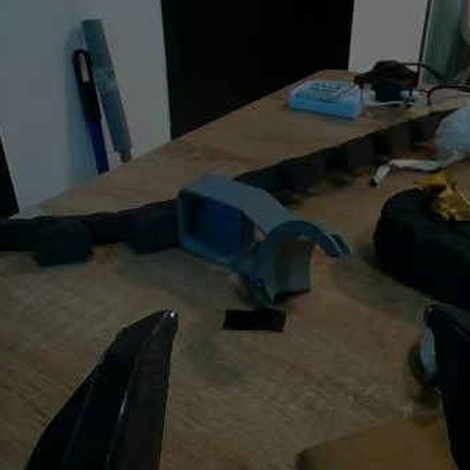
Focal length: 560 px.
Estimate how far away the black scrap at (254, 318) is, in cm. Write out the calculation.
True size ≈ 3.3 cm
Endpoints: (225, 318), (285, 320)
Size in the image = √((285 - 225)² + (320 - 318)²) = 60 px
Depth = focal length × true size / size in the image = 560 × 3.3 / 60 = 30.8 cm
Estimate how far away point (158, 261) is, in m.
0.36
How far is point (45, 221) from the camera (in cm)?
36.6
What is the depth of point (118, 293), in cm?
33.2
